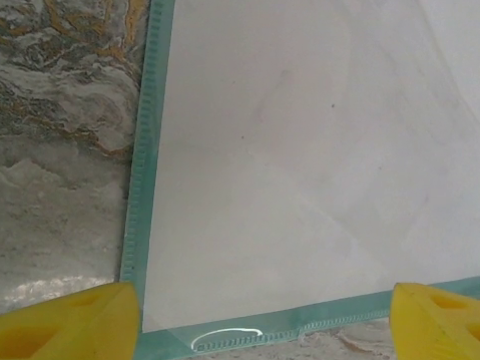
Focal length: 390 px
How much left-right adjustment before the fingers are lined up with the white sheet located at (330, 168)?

Right 25 mm.

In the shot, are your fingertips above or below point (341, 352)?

Above.

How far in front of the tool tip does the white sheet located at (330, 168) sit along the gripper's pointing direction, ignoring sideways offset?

Approximately 62 mm.

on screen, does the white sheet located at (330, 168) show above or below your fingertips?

Above.

